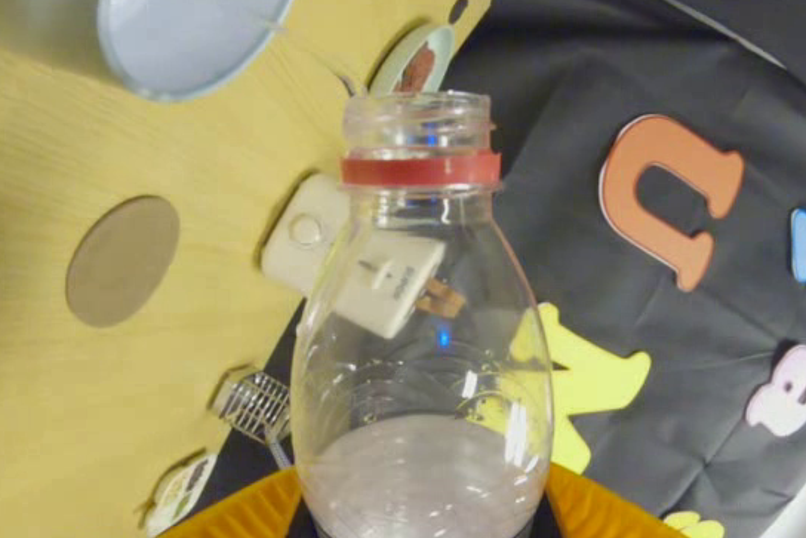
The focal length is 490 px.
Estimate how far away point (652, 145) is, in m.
0.862
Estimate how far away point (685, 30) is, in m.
0.855
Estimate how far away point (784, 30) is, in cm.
70.5
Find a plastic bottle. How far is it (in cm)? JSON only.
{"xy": [424, 366], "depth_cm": 9.2}
